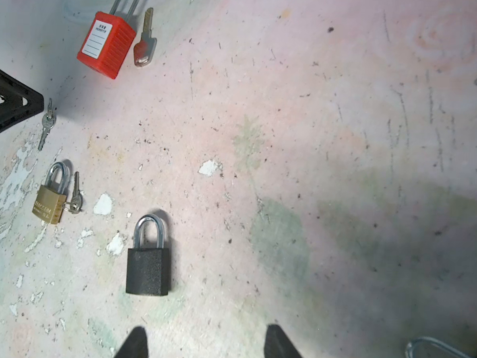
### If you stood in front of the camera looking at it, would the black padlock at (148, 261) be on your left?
No.

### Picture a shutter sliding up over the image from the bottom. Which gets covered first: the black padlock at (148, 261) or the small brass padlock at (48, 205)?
The black padlock.

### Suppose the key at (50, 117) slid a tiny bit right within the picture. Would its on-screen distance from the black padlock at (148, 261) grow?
No.

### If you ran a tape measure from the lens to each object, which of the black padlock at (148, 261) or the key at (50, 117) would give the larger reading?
The key.

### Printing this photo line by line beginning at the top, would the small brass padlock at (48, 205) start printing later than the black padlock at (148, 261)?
No.

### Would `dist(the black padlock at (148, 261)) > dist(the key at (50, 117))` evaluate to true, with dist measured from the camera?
No.

